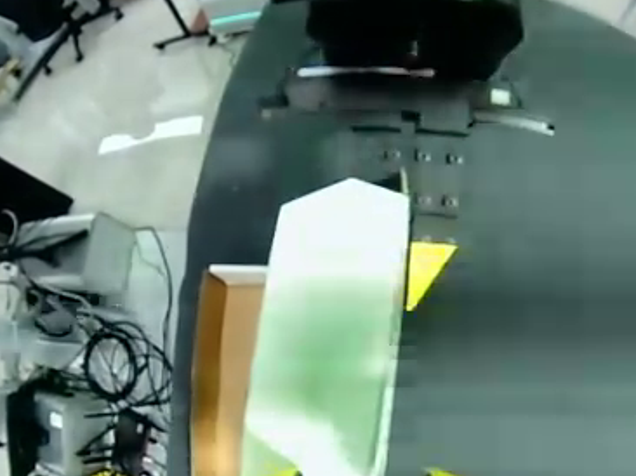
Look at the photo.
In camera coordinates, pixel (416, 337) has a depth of 28 centimetres.
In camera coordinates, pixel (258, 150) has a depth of 36 centimetres.
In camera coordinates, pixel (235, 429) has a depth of 27 centimetres.
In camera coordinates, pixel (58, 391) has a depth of 89 centimetres.
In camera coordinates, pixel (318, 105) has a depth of 16 centimetres.
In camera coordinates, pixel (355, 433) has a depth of 11 centimetres.
